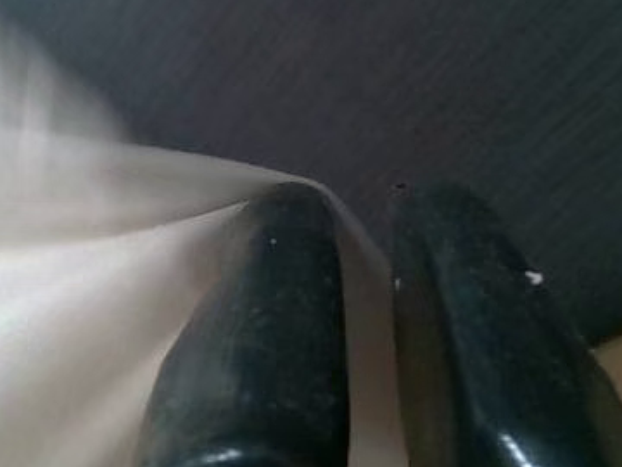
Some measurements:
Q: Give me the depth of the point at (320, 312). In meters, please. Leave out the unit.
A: 0.065
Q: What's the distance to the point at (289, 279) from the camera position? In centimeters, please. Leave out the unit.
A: 6.8
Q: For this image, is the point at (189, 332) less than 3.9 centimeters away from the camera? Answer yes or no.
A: No.
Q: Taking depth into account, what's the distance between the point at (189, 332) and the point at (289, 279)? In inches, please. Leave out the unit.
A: 0.4
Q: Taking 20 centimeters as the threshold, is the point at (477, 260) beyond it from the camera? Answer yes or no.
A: No.
